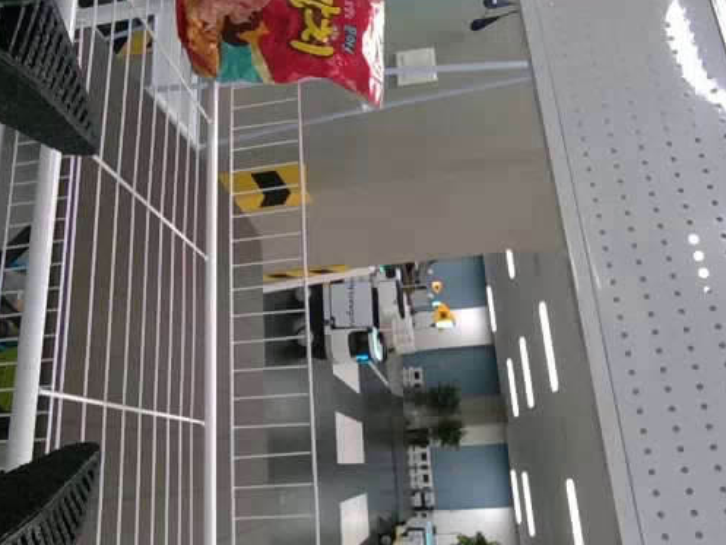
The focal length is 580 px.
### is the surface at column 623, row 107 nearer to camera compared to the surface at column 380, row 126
Yes

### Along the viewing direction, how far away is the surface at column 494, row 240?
~222.1 cm

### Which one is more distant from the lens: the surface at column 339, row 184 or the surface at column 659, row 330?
The surface at column 339, row 184

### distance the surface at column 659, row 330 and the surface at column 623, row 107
~22.0 cm

